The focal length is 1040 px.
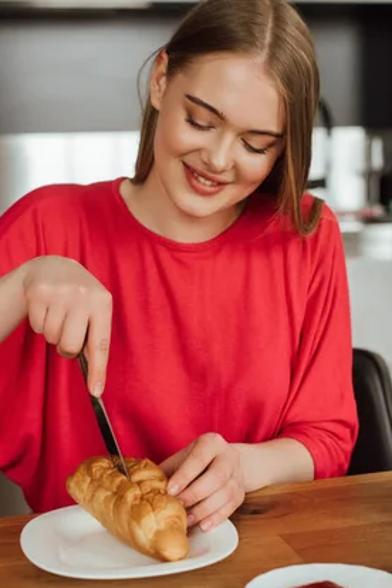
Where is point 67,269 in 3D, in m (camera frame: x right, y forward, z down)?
(-0.14, 1.12, -0.03)

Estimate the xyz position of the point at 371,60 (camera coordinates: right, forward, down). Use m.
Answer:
(0.63, 3.74, -0.84)

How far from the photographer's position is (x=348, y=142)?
3.73m

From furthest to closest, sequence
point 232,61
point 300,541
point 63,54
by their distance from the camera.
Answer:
1. point 63,54
2. point 232,61
3. point 300,541

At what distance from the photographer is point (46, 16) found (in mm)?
3401

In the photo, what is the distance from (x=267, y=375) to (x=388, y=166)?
2434 millimetres

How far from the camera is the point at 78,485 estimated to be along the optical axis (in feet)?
3.52

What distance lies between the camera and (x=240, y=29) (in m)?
1.34

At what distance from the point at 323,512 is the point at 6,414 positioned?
535 millimetres

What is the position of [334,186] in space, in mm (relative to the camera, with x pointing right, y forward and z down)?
(495, 3736, -384)

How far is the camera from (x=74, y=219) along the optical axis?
151cm

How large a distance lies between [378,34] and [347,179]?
0.53 meters

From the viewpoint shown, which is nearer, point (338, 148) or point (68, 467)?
point (68, 467)

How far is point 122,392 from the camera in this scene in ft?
4.75

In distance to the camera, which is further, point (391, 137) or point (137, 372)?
point (391, 137)

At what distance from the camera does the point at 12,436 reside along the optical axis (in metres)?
1.45

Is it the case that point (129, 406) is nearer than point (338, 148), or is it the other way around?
point (129, 406)

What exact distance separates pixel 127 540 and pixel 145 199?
2.18 ft

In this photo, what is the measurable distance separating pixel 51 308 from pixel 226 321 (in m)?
0.48

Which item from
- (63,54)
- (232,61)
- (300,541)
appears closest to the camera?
(300,541)

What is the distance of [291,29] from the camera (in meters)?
1.36

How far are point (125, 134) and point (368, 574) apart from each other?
2780mm

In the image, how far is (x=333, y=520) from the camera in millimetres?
1064
